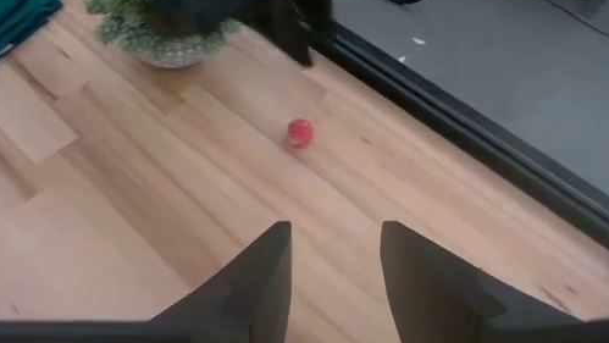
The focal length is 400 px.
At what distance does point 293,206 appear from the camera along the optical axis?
349 millimetres

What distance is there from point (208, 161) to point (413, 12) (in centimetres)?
188.0

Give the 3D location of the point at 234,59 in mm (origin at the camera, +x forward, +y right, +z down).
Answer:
(435, -76, -123)

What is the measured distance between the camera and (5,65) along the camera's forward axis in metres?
0.387

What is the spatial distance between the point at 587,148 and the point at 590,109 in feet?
0.808

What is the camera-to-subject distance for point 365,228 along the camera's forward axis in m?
0.349

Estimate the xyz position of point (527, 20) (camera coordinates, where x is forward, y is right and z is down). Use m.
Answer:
(2.049, 1.169, -0.792)

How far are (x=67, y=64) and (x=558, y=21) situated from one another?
7.922ft

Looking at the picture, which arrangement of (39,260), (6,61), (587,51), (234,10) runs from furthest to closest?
(587,51), (6,61), (39,260), (234,10)

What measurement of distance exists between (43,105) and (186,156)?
146mm

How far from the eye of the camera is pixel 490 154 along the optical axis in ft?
1.302

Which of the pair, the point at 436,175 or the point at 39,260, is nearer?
the point at 39,260

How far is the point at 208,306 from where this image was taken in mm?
62

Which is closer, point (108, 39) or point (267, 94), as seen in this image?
point (108, 39)

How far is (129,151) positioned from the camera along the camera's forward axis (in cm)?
35.5

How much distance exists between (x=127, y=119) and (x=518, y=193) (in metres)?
0.387

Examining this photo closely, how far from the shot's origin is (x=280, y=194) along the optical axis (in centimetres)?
35.4

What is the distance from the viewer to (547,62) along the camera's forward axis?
6.208 feet

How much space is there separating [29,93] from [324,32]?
286mm

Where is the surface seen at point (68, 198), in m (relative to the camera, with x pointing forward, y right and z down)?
(0.324, -0.193, 0.022)

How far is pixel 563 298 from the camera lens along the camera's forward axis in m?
0.340

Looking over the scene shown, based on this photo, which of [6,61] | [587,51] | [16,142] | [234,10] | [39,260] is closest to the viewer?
[234,10]

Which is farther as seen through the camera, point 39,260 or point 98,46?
point 98,46
